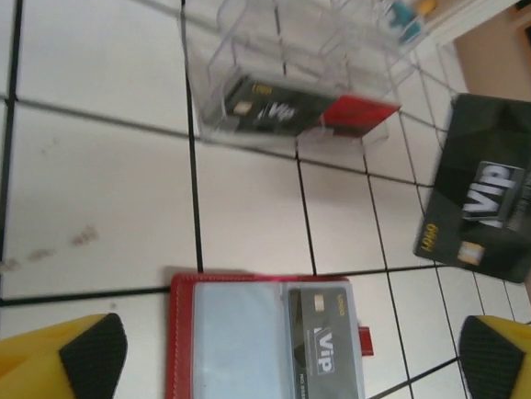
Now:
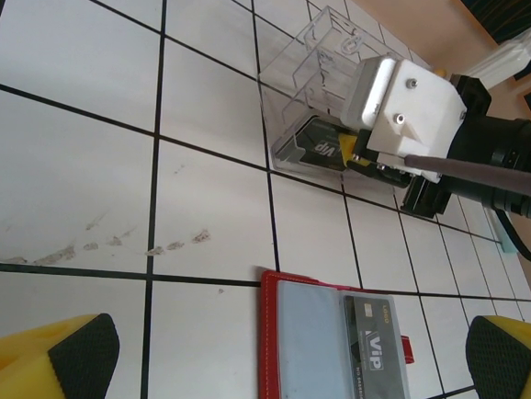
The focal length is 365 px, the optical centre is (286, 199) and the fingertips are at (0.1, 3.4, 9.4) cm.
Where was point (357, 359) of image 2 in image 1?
[301, 364]
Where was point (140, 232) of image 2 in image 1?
out of view
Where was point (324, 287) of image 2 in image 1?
[261, 282]
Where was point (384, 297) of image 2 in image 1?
[340, 284]
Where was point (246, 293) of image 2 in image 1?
[152, 303]
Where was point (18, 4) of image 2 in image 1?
out of view
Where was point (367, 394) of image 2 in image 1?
out of view
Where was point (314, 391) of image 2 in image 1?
out of view
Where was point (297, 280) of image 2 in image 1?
[223, 280]
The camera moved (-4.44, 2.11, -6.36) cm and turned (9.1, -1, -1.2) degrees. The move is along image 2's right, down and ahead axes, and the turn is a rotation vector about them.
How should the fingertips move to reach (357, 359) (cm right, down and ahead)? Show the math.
Match in image 1: (301, 364)
Lens distortion: small
With the camera's turn undone = (301, 364) rotated by (-9.1, 1, 1.2) degrees = (305, 440)
Parallax in y = 440 - 359 = 81 px
Pixels from centre = 440 - 199 = 241 px
Depth = (focal length * move down - pixels from centre * move ahead) / parallax = (365 * 2.11 - 241 * (-6.36)) / 81 = (770.15 - (-1532.76)) / 81 = 2302.91 / 81 = 28.4 cm
Right of the camera = (x - centre x) * depth / focal length = (357 - 286) * 28.4 / 365 = 5.5 cm
Down from the camera = (y - centre y) * depth / focal length = (359 - 199) * 28.4 / 365 = 12.4 cm
Offset = (right, down, depth) - fingertips = (5.5, 12.4, 28.4) - (0.1, 3.4, 9.4) = (5.4, 9.0, 19.0) cm
If I closed now, would that point be between the fingertips? no
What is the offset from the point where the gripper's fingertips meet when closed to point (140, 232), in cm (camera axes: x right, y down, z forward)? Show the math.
Match in image 1: out of view, so can't triangulate
Depth ≈ 21.9 cm
Right of the camera = (x - centre x) * depth / focal length = (140 - 286) * 21.9 / 365 = -8.8 cm
Down from the camera = (y - centre y) * depth / focal length = (232 - 199) * 21.9 / 365 = 2.0 cm
Offset = (right, down, depth) - fingertips = (-8.8, 2.0, 21.9) - (0.1, 3.4, 9.4) = (-8.9, -1.4, 12.5) cm
If I closed now, would that point be between the fingertips? no
